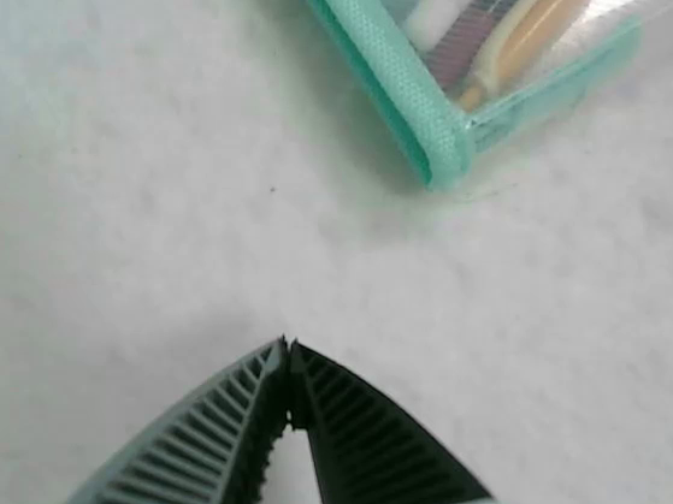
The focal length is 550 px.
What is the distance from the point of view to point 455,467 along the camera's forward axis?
0.09 m

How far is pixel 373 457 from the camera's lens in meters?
0.09

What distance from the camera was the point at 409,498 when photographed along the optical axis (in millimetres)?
85

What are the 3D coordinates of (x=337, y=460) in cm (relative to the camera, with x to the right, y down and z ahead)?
(0.0, 3.5, 9.4)

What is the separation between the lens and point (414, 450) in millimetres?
91

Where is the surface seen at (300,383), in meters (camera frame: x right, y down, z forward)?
(-0.008, 0.027, 0.114)

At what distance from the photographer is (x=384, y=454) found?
0.303 ft

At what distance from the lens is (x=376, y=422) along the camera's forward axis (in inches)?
3.89

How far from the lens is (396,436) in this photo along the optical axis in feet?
0.31

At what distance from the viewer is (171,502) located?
81 mm

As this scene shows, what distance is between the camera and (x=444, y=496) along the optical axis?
0.273 ft
